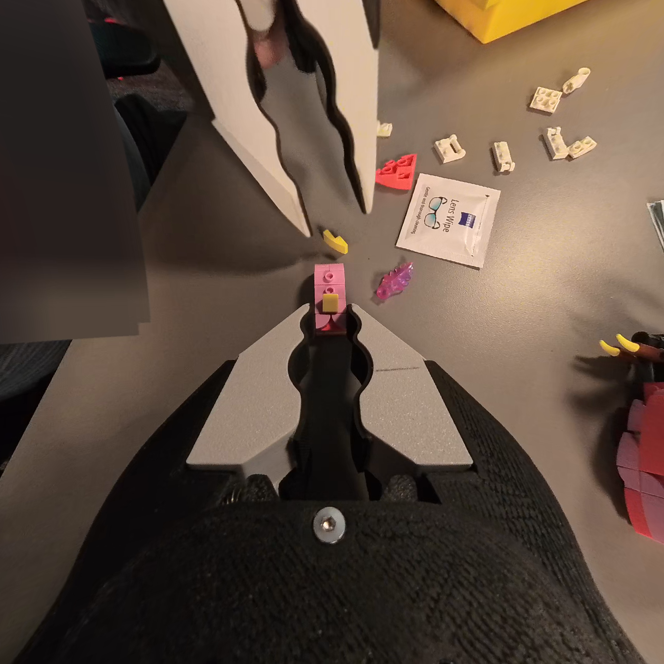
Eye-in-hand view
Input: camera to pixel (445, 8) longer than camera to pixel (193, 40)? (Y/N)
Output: Y
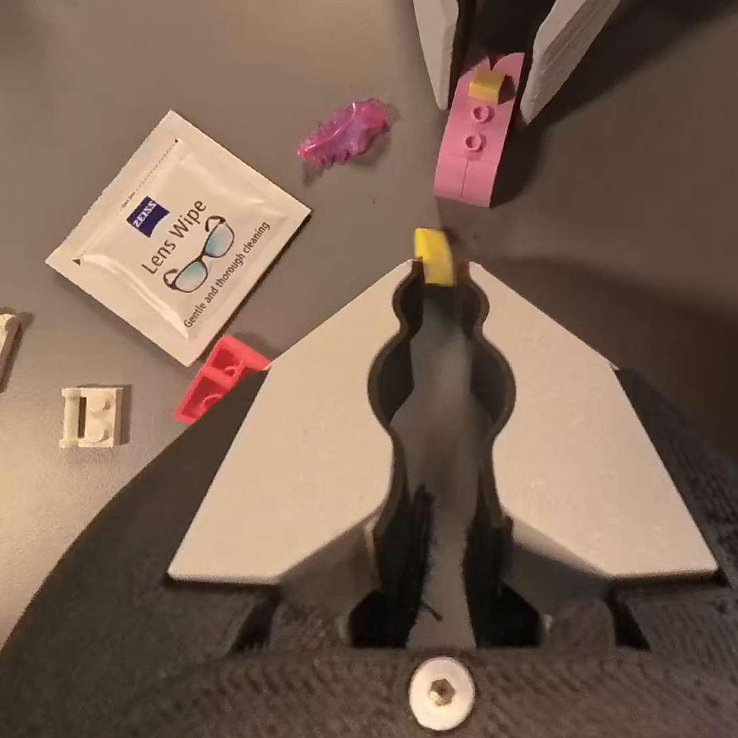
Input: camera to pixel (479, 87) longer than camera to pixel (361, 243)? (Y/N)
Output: N
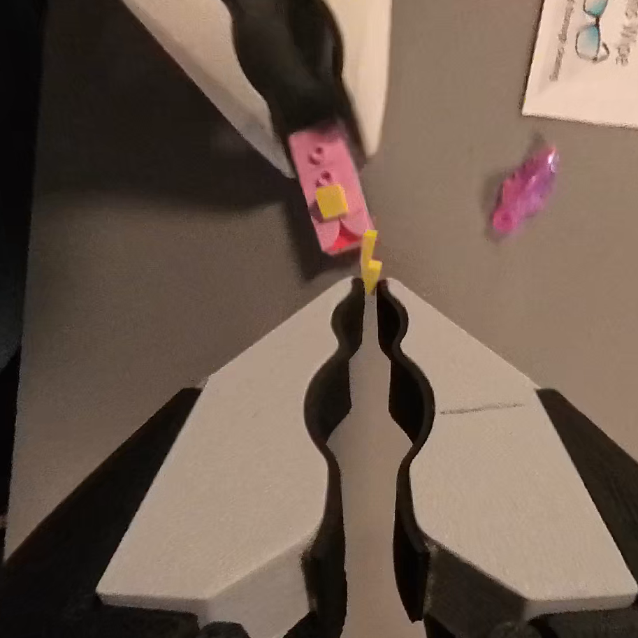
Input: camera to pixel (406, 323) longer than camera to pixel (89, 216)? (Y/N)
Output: N
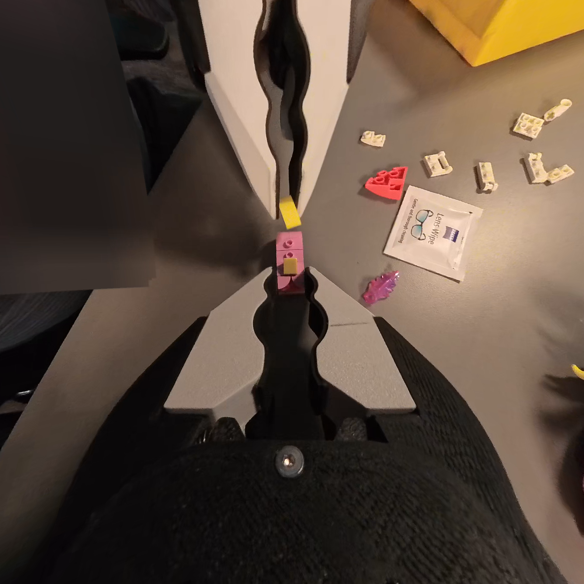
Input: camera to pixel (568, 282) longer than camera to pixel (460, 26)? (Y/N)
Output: N
